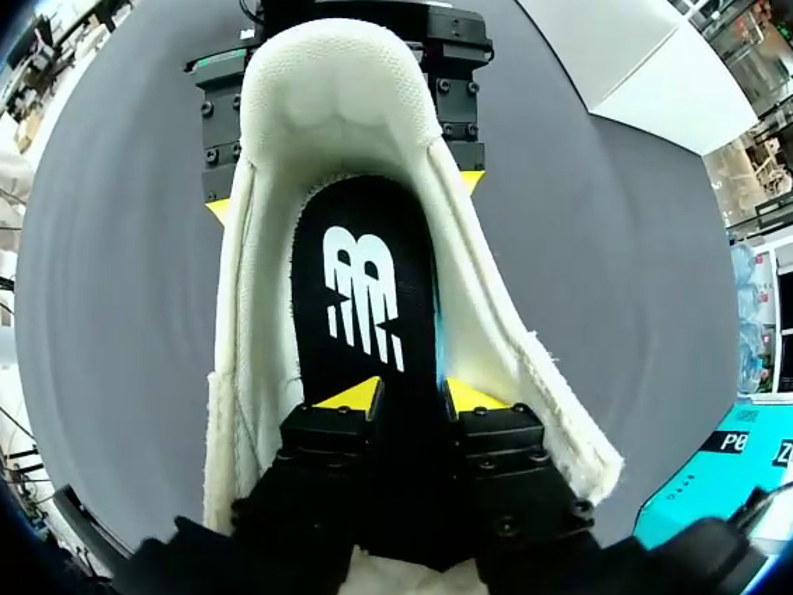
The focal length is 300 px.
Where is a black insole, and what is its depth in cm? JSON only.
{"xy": [362, 251], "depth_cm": 10.9}
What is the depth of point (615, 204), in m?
0.199
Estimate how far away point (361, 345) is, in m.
0.111
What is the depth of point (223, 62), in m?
0.077
